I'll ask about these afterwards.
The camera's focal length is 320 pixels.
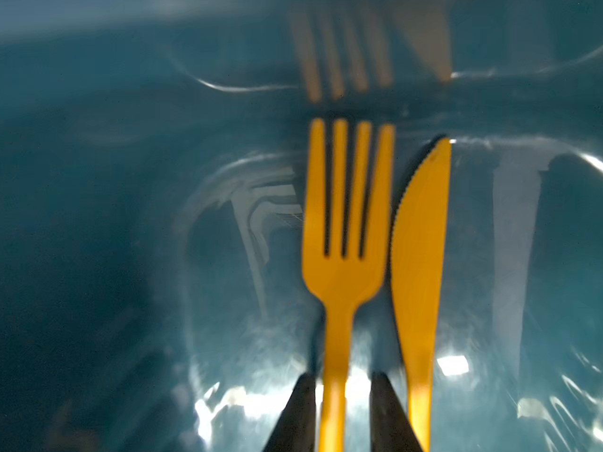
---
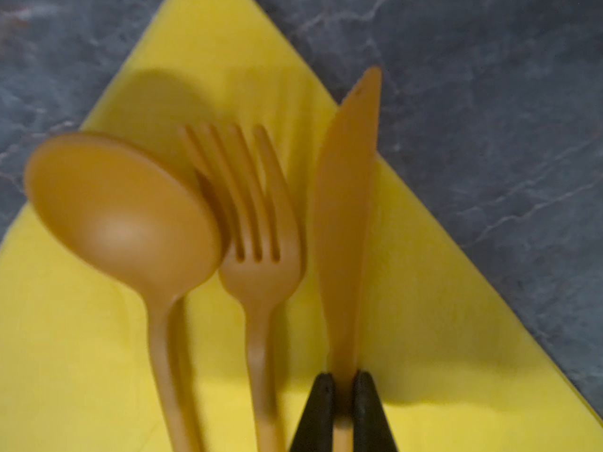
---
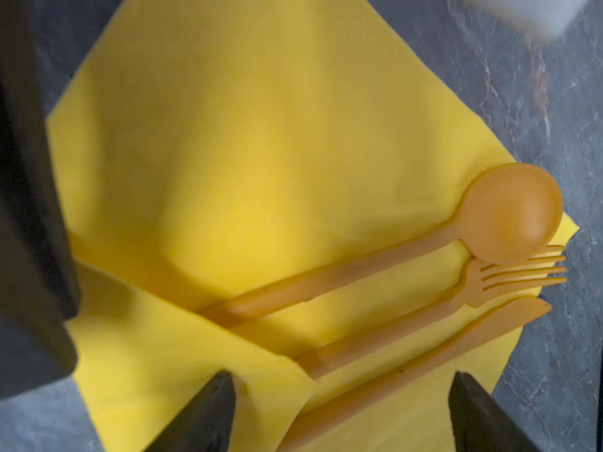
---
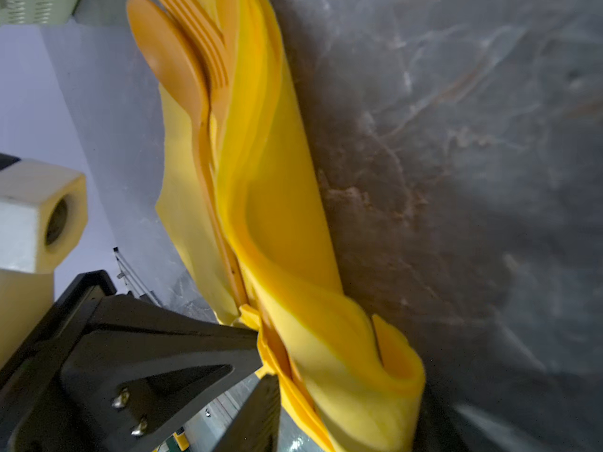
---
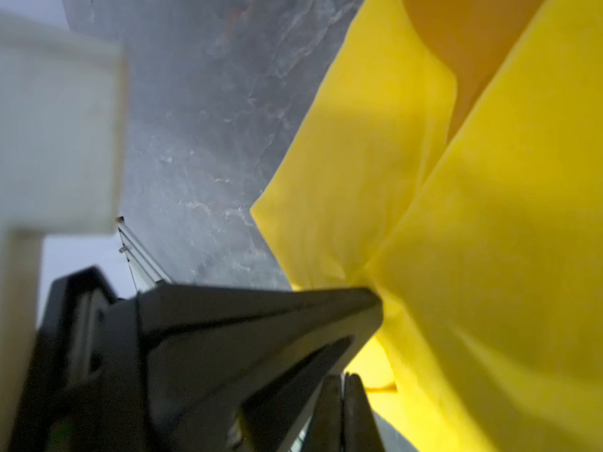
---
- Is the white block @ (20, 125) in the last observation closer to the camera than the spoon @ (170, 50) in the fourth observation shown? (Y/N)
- Y.
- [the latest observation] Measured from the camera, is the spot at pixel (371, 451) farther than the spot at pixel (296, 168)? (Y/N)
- N.
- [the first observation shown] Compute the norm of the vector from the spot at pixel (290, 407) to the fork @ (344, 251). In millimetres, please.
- 38 millimeters.
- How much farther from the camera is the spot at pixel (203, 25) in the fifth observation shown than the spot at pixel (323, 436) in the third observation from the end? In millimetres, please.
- 47 millimeters.
